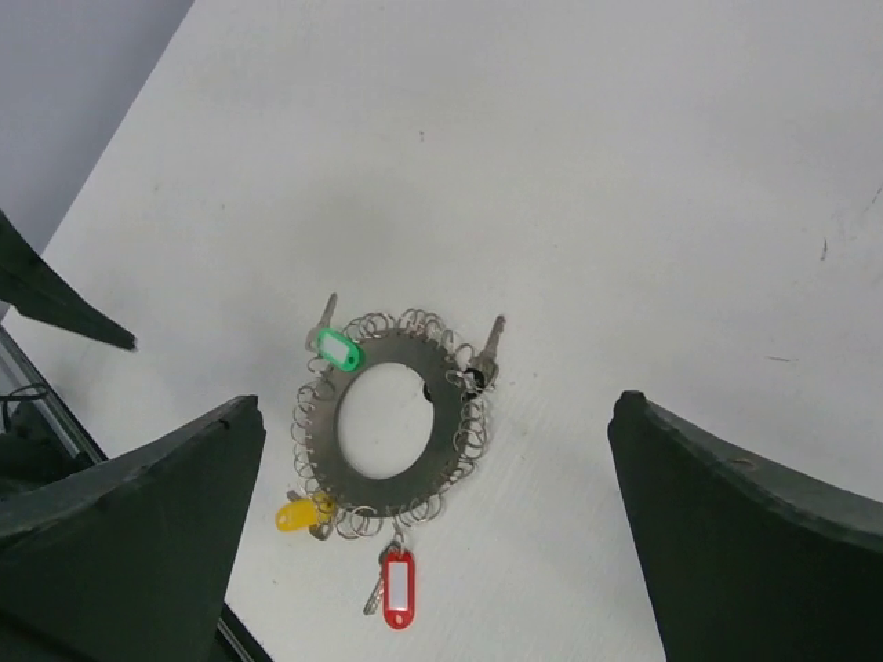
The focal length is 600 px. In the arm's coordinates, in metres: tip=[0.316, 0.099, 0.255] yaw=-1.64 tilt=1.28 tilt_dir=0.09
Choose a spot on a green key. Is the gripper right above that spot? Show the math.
Green key: pixel (335, 348)
Spot straight below the gripper: (632, 494)
Offset right in the picture ~ -0.217 m
Offset up in the picture ~ 0.123 m
Picture right, in the arm's axes = (cos(yaw), sin(yaw)) = (cos(-1.64), sin(-1.64)) = (-0.069, -0.998)
Picture up, in the arm's axes = (-sin(yaw), cos(yaw)) = (0.998, -0.069)
Move = offset right * picture right + offset up * picture up = -0.217 * (-0.069, -0.998) + 0.123 * (0.998, -0.069) = (0.138, 0.208) m
Goal = tip + move = (0.316, 0.099) + (0.138, 0.208) = (0.454, 0.307) m
Length of the move = sqrt(0.138**2 + 0.208**2) = 0.250 m
Lined up (within 0.02 m)? 0.250 >= 0.02, so no
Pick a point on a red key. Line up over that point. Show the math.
Red key: pixel (398, 586)
Spot straight below the gripper: (632, 494)
Offset right in the picture ~ -0.160 m
Offset up in the picture ~ -0.053 m
Picture right, in the arm's axes = (cos(yaw), sin(yaw)) = (cos(-1.64), sin(-1.64)) = (-0.069, -0.998)
Picture up, in the arm's axes = (-sin(yaw), cos(yaw)) = (0.998, -0.069)
Move = offset right * picture right + offset up * picture up = -0.160 * (-0.069, -0.998) + (-0.053) * (0.998, -0.069) = (-0.042, 0.163) m
Goal = tip + move = (0.316, 0.099) + (-0.042, 0.163) = (0.274, 0.262) m
Length of the move = sqrt((-0.042)**2 + 0.163**2) = 0.168 m
Lined up to begin with (within 0.02 m)? 0.168 >= 0.02, so no
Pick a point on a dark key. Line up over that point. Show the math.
Dark key: pixel (487, 356)
Spot straight below the gripper: (632, 494)
Offset right in the picture ~ -0.089 m
Offset up in the picture ~ 0.098 m
Picture right, in the arm's axes = (cos(yaw), sin(yaw)) = (cos(-1.64), sin(-1.64)) = (-0.069, -0.998)
Picture up, in the arm's axes = (-sin(yaw), cos(yaw)) = (0.998, -0.069)
Move = offset right * picture right + offset up * picture up = -0.089 * (-0.069, -0.998) + 0.098 * (0.998, -0.069) = (0.104, 0.082) m
Goal = tip + move = (0.316, 0.099) + (0.104, 0.082) = (0.420, 0.181) m
Length of the move = sqrt(0.104**2 + 0.082**2) = 0.132 m
Lined up to begin with (within 0.02 m)? 0.132 >= 0.02, so no
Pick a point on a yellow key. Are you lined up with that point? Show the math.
Yellow key: pixel (300, 515)
Spot straight below the gripper: (632, 494)
Offset right in the picture ~ -0.245 m
Offset up in the picture ~ -0.005 m
Picture right, in the arm's axes = (cos(yaw), sin(yaw)) = (cos(-1.64), sin(-1.64)) = (-0.069, -0.998)
Picture up, in the arm's axes = (-sin(yaw), cos(yaw)) = (0.998, -0.069)
Move = offset right * picture right + offset up * picture up = -0.245 * (-0.069, -0.998) + (-0.005) * (0.998, -0.069) = (0.012, 0.245) m
Goal = tip + move = (0.316, 0.099) + (0.012, 0.245) = (0.328, 0.344) m
Length of the move = sqrt(0.012**2 + 0.245**2) = 0.245 m
Lined up (within 0.02 m)? 0.245 >= 0.02, so no
